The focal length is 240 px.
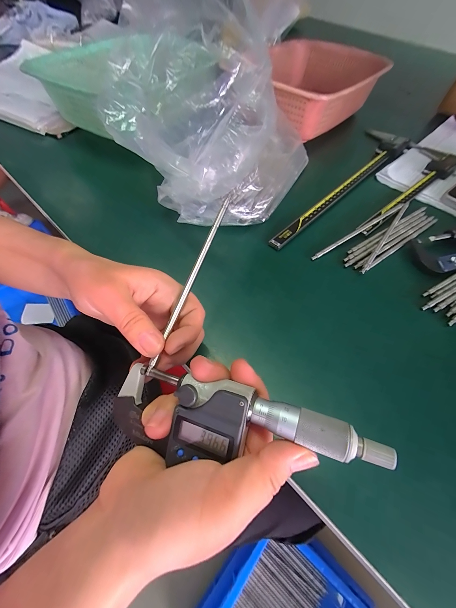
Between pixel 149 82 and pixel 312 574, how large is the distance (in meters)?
0.941

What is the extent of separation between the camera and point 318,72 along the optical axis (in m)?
0.502

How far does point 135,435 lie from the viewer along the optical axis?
156 millimetres

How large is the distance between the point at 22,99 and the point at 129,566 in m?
0.649

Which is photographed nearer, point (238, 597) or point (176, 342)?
point (176, 342)

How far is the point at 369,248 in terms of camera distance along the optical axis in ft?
0.941

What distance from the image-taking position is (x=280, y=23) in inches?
22.75

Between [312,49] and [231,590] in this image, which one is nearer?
[312,49]

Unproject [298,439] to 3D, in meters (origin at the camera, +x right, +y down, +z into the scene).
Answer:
(0.036, 0.069, 0.122)

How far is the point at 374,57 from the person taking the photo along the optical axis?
16.51 inches

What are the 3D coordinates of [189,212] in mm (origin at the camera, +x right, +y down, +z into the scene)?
(-47, -112, 291)

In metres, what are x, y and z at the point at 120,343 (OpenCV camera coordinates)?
(-0.146, 0.053, 0.322)

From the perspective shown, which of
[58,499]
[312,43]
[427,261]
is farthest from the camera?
[312,43]

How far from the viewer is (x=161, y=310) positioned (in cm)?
18.2

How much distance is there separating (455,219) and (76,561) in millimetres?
490

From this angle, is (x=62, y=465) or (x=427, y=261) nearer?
(x=62, y=465)

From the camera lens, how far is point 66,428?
0.844ft

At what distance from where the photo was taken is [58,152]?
1.250 feet

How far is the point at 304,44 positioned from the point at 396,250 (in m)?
0.478

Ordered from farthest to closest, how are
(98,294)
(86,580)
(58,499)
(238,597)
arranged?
(238,597) → (58,499) → (98,294) → (86,580)

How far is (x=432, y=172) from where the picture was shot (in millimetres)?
364

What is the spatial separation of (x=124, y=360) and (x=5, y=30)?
0.896 m

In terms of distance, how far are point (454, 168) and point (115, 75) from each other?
19.28 inches
